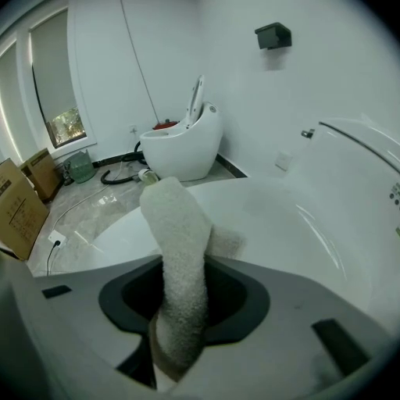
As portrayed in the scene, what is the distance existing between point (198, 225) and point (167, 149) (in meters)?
0.793

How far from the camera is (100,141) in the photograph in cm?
108.7

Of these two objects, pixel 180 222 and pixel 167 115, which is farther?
pixel 167 115

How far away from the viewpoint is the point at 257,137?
74.4 cm

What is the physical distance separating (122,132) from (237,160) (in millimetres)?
1399

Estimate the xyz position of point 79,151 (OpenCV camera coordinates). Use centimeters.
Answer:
(-153.4, -61.3, 97.2)

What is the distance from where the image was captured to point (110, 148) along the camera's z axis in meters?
1.195

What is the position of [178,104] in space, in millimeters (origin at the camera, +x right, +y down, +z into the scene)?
(-234, -1170, 1164)

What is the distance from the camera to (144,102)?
102.7cm

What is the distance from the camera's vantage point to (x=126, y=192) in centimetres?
89.4

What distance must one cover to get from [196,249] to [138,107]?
1642 mm

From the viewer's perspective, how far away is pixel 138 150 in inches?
51.57

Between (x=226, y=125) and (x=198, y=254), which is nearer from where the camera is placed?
(x=198, y=254)

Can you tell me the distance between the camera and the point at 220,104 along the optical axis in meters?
0.961

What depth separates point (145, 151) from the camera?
80.9 centimetres

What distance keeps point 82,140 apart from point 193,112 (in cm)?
148.7

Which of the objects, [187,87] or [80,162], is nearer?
[80,162]
